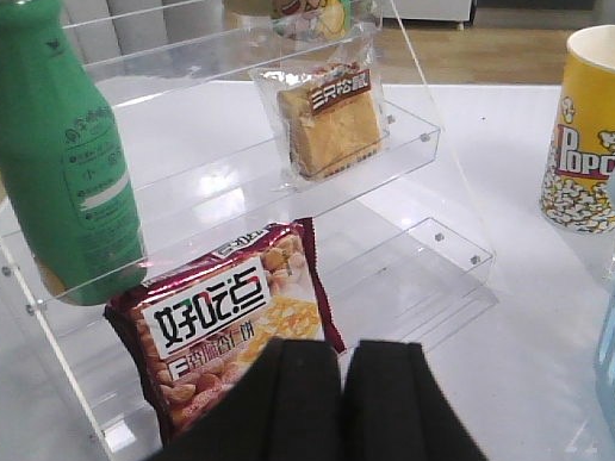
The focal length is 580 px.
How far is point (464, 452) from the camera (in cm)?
8.3
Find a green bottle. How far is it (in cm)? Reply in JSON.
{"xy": [51, 134], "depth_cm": 29.9}
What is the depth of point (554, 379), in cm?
46.1
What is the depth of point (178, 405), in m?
0.365
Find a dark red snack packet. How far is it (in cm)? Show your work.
Position in the image: (197, 323)
Opposite edges: (139, 370), (320, 284)
Size in the image = √((320 - 139)² + (370 - 284)²) = 200 px
Real size ≈ 13.4 cm
Distance = focal length × real size / size in the image = 580 × 13.4 / 200 = 38.9 cm
